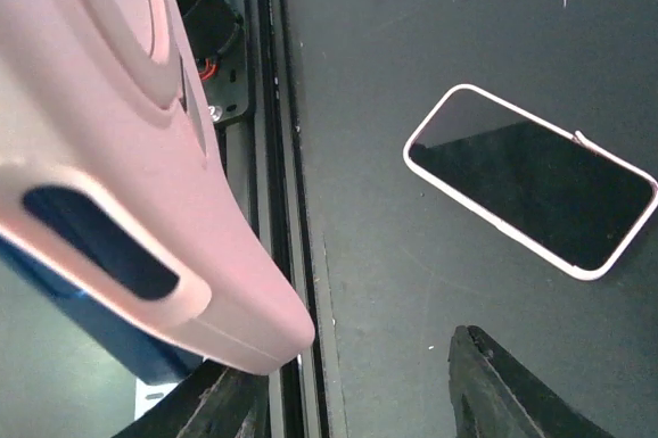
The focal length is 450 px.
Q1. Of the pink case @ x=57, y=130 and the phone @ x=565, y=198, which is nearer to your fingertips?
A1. The pink case.

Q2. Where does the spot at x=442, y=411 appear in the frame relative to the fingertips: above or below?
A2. Below.

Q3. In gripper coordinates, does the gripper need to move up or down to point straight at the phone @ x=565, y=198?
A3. Down.

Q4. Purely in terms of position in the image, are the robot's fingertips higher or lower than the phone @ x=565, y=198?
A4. Lower.

